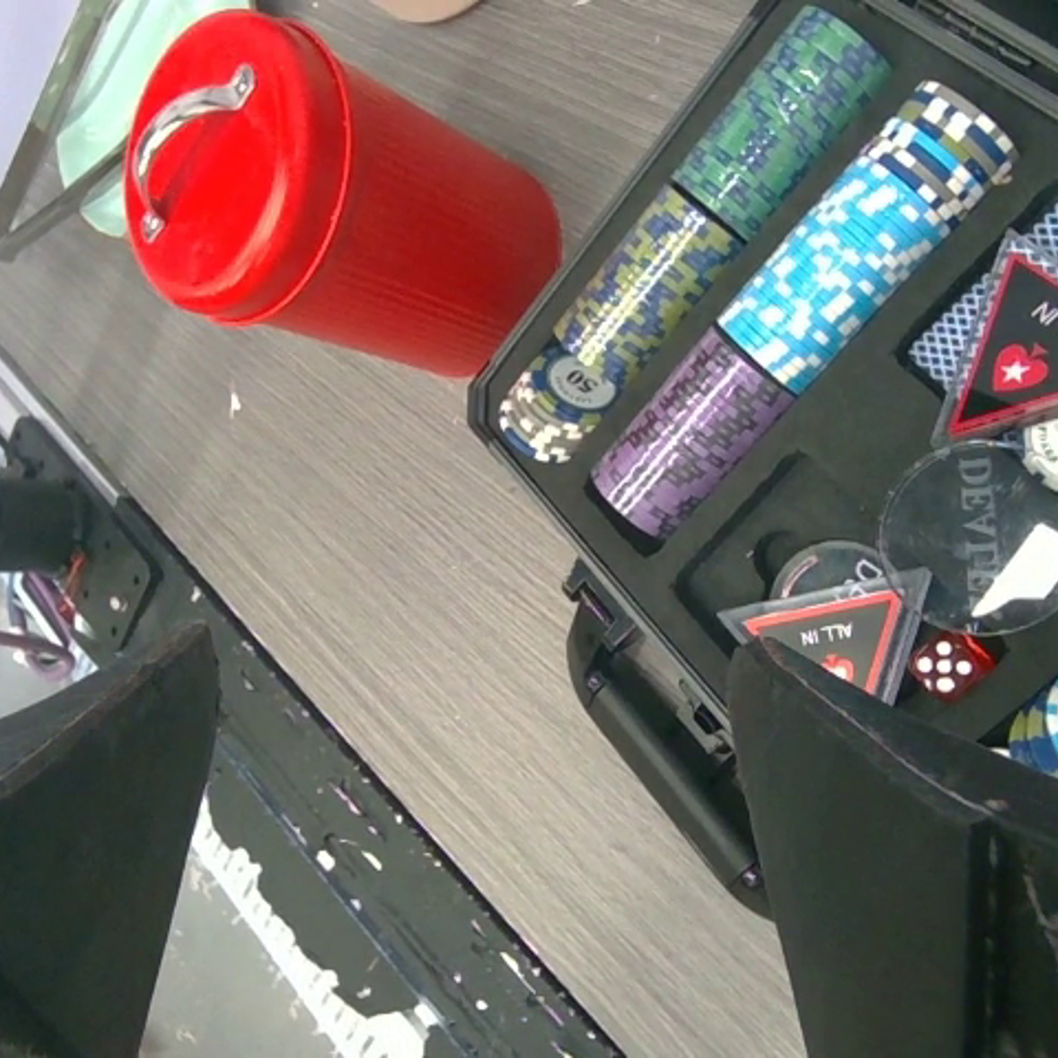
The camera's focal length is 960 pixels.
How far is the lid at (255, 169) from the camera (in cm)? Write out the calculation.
Physical span ≈ 7.6 cm
Endpoints: (131, 145), (343, 187)
Span in the image = √((343 - 131)² + (187 - 145)²) = 216 px
Distance = focal length × physical span / span in the image = 960 × 7.6 / 216 = 33.8 cm
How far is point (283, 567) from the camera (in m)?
0.538
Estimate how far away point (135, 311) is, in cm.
62.7
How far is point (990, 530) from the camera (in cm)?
27.6
